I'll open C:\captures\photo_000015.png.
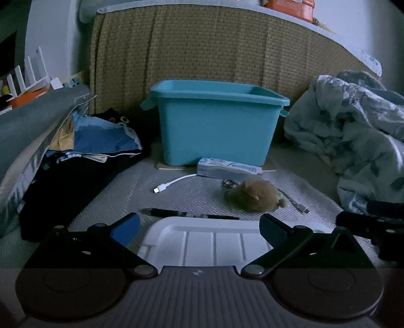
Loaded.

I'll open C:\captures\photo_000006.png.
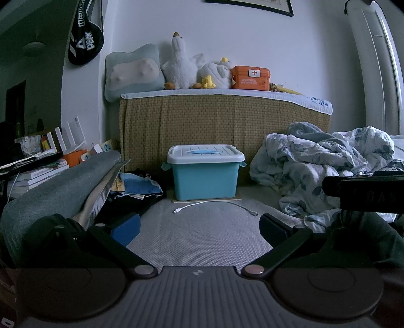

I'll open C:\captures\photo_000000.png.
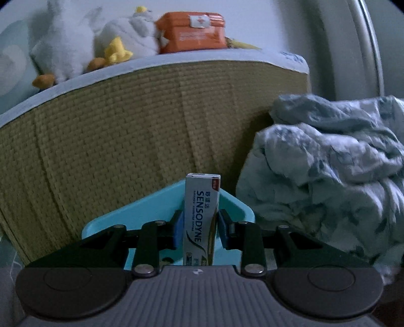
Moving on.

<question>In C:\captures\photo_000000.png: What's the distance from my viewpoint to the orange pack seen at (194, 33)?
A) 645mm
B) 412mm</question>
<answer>B</answer>
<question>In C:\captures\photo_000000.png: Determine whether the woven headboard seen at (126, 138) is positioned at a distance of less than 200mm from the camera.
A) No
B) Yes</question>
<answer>A</answer>
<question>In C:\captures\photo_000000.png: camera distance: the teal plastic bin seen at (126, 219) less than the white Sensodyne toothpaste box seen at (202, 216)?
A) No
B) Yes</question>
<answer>A</answer>
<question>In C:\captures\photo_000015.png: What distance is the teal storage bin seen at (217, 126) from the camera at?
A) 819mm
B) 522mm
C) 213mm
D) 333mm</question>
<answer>D</answer>
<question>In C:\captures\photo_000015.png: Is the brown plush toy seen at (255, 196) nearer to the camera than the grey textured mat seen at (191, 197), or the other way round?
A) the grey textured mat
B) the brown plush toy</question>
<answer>B</answer>
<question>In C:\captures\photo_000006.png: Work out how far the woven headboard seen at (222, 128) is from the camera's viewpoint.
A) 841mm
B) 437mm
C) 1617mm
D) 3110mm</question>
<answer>A</answer>
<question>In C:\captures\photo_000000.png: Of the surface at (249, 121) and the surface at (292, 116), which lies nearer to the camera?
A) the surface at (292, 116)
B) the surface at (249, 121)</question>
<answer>A</answer>
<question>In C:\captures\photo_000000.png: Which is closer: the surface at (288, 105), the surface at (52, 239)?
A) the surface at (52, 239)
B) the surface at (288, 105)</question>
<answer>A</answer>
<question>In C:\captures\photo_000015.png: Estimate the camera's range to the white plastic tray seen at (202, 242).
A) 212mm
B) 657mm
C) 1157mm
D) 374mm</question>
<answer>A</answer>
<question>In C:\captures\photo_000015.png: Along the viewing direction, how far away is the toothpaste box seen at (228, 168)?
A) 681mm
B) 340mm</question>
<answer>B</answer>
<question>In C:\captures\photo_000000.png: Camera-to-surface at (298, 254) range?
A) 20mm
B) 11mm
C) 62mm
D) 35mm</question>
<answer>C</answer>
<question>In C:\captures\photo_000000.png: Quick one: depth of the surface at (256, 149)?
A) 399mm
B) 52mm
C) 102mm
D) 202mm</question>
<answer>A</answer>
